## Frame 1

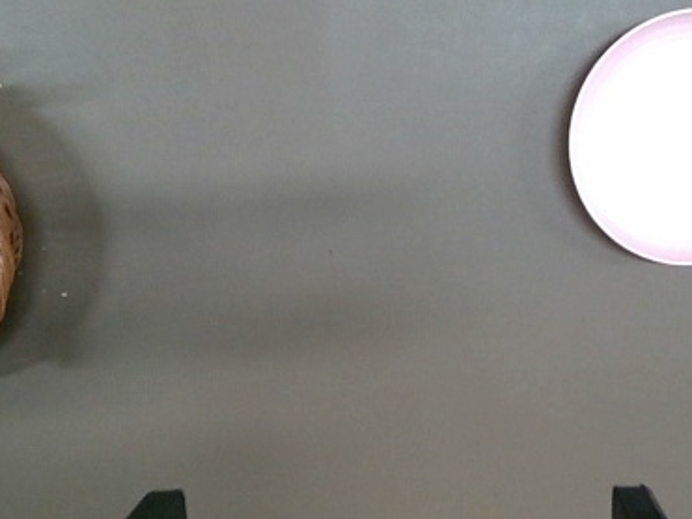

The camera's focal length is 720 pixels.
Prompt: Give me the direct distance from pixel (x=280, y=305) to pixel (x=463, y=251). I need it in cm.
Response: 15.8 cm

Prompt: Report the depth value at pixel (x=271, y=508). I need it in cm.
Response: 65.6 cm

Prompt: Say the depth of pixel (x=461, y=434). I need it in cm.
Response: 62.0 cm

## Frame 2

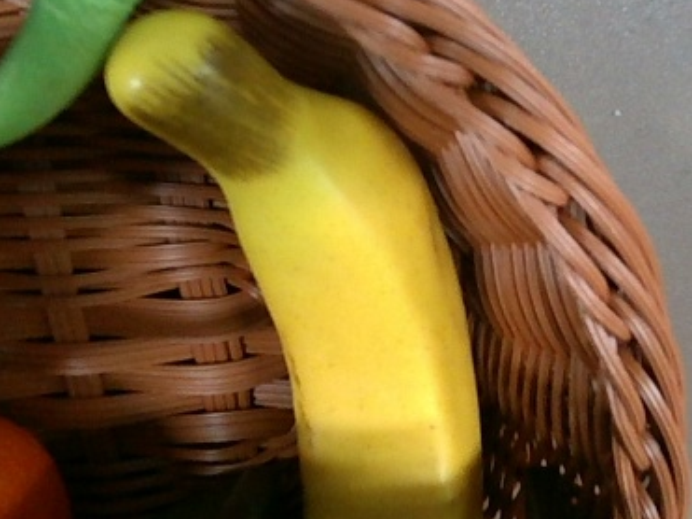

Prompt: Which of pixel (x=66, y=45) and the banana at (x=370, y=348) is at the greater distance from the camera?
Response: the banana at (x=370, y=348)

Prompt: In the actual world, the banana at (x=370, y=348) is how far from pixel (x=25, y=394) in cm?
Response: 9.8 cm

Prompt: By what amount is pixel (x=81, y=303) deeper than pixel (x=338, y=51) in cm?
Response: 6.4 cm

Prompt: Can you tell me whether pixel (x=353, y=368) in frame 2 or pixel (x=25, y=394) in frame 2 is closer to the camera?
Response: pixel (x=353, y=368) in frame 2

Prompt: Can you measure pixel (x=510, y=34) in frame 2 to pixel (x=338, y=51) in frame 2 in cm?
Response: 7.5 cm

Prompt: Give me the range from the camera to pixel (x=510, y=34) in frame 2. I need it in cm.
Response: 16.9 cm

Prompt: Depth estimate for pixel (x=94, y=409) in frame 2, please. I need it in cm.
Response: 18.4 cm

